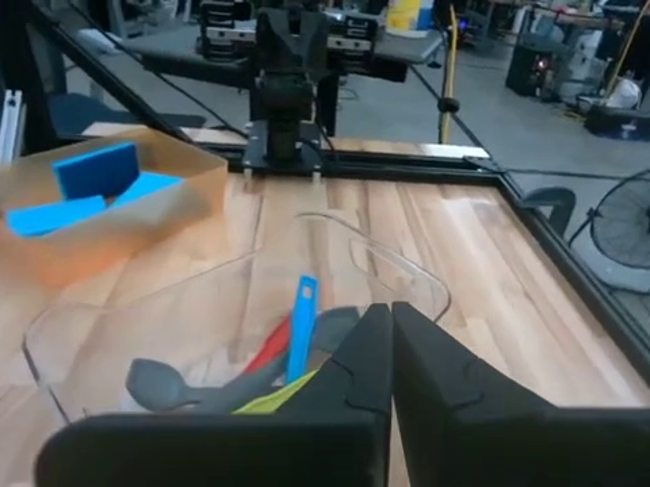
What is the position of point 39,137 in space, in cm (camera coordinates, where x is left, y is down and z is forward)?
(41.9, -15.7, 66.9)

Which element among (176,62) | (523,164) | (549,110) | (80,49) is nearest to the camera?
(80,49)

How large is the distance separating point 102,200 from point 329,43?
34.6 centimetres

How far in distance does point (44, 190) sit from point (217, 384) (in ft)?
1.223

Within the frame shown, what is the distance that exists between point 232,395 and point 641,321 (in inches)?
77.88

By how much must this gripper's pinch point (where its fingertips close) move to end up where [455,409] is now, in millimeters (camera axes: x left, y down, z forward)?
(-1, 3, -50)

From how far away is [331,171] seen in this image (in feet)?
2.365

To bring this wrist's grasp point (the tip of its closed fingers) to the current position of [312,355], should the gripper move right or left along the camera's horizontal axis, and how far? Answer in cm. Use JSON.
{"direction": "left", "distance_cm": 2.7}

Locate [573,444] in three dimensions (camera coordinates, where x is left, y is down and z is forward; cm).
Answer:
(-2.0, 1.6, 3.4)

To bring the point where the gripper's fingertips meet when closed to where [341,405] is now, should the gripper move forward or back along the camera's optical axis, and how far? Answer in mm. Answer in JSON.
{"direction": "back", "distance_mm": 49}

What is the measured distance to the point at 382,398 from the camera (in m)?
0.061

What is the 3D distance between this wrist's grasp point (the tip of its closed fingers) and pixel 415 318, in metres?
0.016

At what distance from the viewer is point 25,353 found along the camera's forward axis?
38.0 cm

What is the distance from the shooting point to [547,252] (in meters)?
0.576

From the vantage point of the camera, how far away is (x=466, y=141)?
11.113 ft

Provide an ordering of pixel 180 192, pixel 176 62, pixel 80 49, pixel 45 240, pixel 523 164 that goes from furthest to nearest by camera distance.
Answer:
1. pixel 523 164
2. pixel 176 62
3. pixel 80 49
4. pixel 180 192
5. pixel 45 240

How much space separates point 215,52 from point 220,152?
278 mm

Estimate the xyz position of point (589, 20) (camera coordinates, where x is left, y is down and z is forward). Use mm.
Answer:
(-2722, -2288, 4337)

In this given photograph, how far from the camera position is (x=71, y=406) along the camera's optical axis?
0.350 meters

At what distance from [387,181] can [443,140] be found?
61.3 centimetres

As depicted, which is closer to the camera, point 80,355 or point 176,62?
point 80,355

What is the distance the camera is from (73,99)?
176.4 centimetres

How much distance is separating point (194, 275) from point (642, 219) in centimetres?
200.8

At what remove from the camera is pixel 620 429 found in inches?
1.32

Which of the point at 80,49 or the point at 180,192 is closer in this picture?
the point at 180,192

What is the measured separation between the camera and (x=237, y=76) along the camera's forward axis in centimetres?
106.6

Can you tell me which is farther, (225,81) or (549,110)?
(549,110)
